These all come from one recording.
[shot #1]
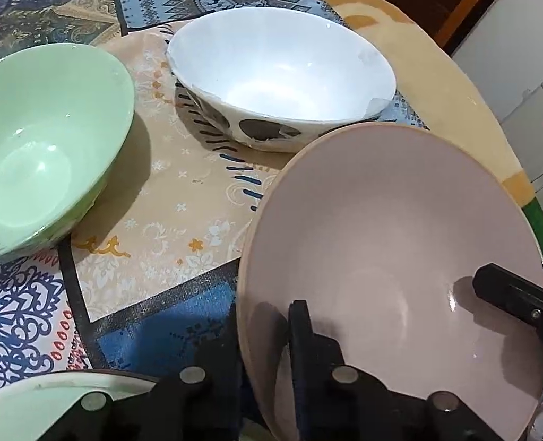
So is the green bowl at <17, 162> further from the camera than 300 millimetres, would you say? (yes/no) no
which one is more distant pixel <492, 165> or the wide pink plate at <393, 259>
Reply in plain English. Checking pixel <492, 165> against the wide pink plate at <393, 259>, the farther from the camera turns out to be pixel <492, 165>.
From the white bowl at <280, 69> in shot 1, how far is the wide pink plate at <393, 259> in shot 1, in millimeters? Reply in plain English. Taking depth into account, the white bowl at <280, 69> in shot 1 and the wide pink plate at <393, 259> in shot 1 are 163 millimetres apart.
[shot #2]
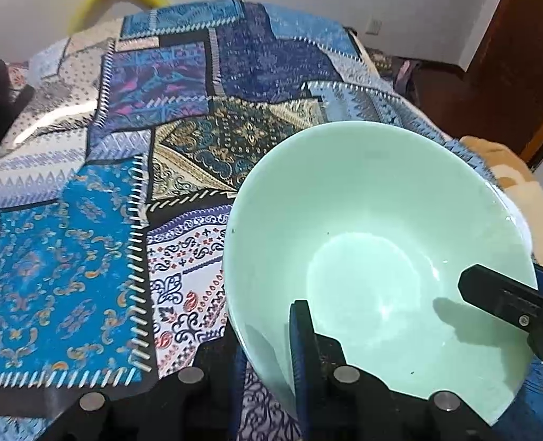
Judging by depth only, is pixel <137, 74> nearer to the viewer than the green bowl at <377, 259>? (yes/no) no
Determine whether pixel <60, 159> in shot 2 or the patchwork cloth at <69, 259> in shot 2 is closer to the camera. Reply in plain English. In the comparison between pixel <60, 159> in shot 2 and the patchwork cloth at <69, 259> in shot 2, the closer to the camera is the patchwork cloth at <69, 259> in shot 2.
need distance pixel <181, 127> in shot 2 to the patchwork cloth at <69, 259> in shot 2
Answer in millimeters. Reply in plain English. The distance from pixel <181, 127> in shot 2 to the patchwork cloth at <69, 259> in shot 2 is 200 millimetres.
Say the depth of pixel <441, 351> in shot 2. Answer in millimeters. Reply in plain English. The range from the camera to pixel <441, 351> in shot 2 is 138 millimetres.
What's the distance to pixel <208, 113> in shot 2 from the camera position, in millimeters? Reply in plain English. From where the picture was taken, pixel <208, 113> in shot 2 is about 390 millimetres away.
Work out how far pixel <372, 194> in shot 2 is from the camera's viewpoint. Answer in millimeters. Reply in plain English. The camera sees pixel <372, 194> in shot 2 at a depth of 166 millimetres.
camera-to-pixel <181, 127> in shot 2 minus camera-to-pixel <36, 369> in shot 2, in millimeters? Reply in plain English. The distance from the camera to pixel <181, 127> in shot 2 minus the distance to pixel <36, 369> in shot 2 comes out to 176 millimetres.
